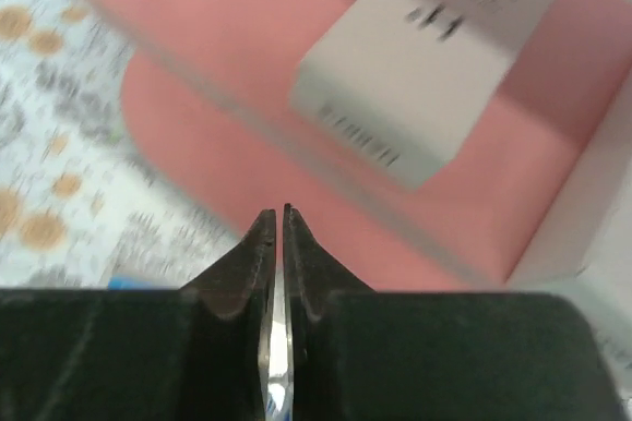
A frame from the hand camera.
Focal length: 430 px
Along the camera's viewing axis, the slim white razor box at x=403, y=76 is 135 millimetres out.
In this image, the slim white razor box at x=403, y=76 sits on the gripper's right.
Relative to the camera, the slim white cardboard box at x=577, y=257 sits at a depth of 121 millimetres.
